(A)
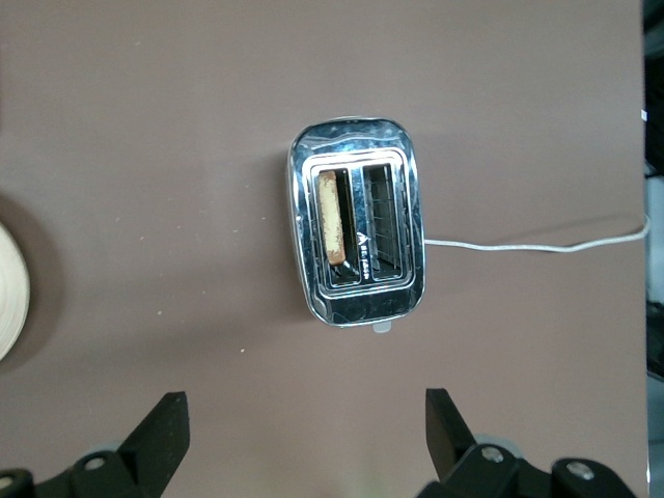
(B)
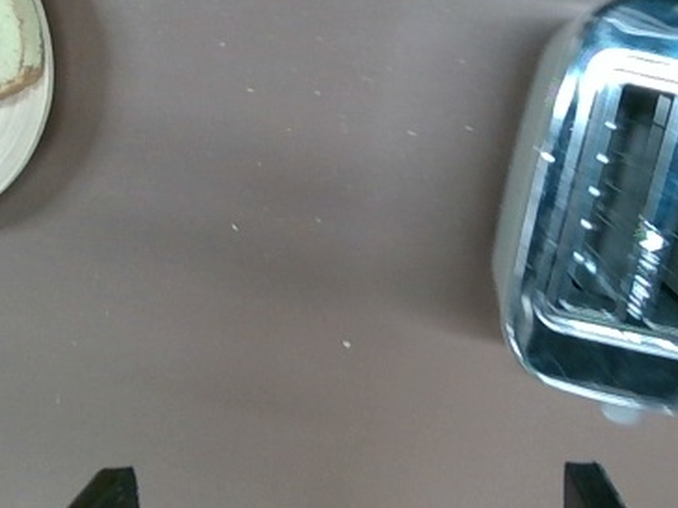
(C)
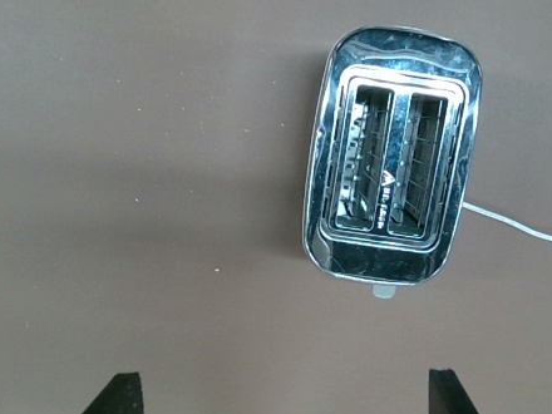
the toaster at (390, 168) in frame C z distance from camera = 451 mm
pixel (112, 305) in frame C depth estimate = 693 mm
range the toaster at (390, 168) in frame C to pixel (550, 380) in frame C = 460 mm
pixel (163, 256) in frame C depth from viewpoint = 675 mm
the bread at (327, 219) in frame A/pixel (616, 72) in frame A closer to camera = the bread at (327, 219) in frame A
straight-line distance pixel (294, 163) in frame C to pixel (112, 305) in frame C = 321 mm
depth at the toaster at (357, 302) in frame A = 478 mm
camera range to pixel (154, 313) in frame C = 691 mm
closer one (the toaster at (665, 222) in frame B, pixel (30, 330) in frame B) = the toaster at (665, 222) in frame B
